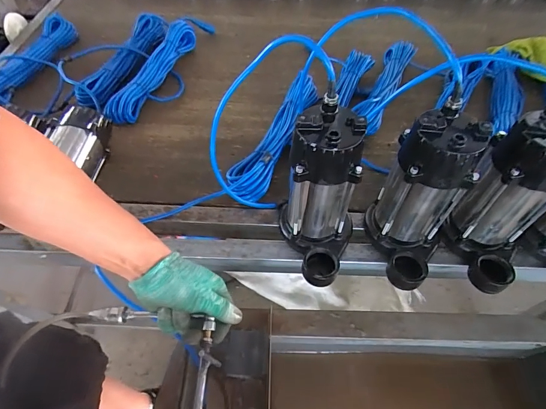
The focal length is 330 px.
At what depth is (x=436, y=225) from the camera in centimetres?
51.0

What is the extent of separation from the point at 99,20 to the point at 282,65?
0.660 metres

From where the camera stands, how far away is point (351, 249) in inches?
22.50

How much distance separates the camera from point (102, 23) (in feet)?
3.622

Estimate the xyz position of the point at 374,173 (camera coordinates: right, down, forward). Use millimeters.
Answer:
(204, -64, 676)

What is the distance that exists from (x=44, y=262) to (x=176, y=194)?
854mm

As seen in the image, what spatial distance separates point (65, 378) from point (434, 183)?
64.0 cm

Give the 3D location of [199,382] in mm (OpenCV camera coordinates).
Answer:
(-85, 207, 389)

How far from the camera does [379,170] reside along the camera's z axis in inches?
26.86

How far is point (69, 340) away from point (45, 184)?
435mm

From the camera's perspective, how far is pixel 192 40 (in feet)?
2.955

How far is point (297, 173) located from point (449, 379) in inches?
19.19

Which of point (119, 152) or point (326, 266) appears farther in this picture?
point (119, 152)

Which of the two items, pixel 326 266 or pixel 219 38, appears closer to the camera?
pixel 326 266

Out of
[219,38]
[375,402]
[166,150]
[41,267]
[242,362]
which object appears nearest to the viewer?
[242,362]

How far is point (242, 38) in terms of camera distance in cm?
100.4

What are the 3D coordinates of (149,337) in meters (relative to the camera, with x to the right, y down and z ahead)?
(-0.480, 0.514, 1.296)

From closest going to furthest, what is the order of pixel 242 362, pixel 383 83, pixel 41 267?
pixel 242 362 < pixel 383 83 < pixel 41 267

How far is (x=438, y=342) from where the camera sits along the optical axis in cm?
50.7

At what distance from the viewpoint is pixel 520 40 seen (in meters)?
0.848

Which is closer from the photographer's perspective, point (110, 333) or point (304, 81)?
point (304, 81)

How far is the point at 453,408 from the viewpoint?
0.576 metres

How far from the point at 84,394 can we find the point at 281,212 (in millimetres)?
463
